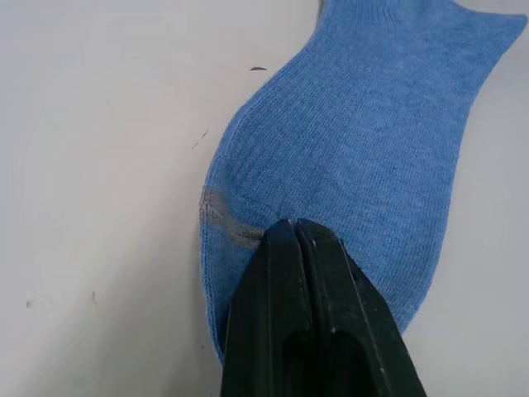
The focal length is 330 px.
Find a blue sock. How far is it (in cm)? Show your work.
Location: (345, 142)
Endpoints: (225, 132), (447, 214)
Apparent size = sqrt((447 - 225)^2 + (214 - 132)^2) = 237 px
True size ≈ 7.8 cm
Depth = focal length * true size / apparent size = 330 * 7.8 / 237 = 10.9 cm
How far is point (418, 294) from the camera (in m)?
0.095
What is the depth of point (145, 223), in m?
0.100
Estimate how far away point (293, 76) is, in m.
0.123
